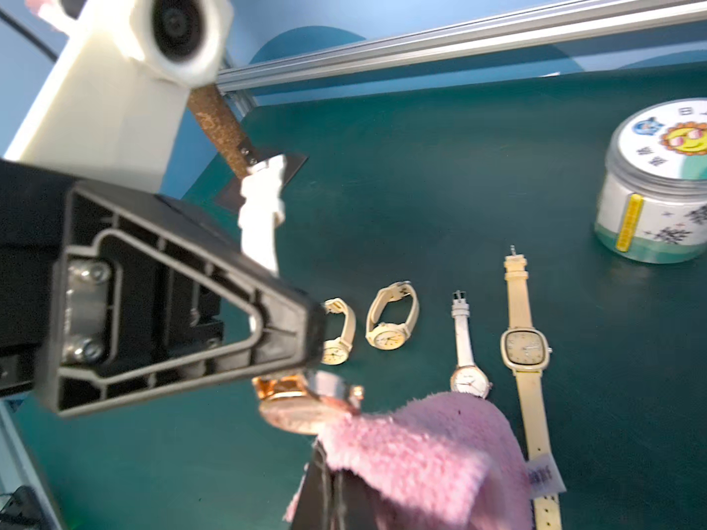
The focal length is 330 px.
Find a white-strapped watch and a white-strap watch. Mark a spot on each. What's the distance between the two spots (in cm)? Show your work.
White-strapped watch: pixel (387, 336), depth ≈ 32.9 cm
White-strap watch: pixel (337, 348), depth ≈ 33.9 cm
Offset in the image plane ≈ 5.0 cm
Depth offset = 33.9 − 32.9 = 1.0 cm
Total distance = √(offset in the image plane² + depth offset²) = √(5.0² + 1.0²) = 5.1 cm
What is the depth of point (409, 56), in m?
0.505
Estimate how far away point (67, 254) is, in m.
0.103
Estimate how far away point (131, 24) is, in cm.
10.4
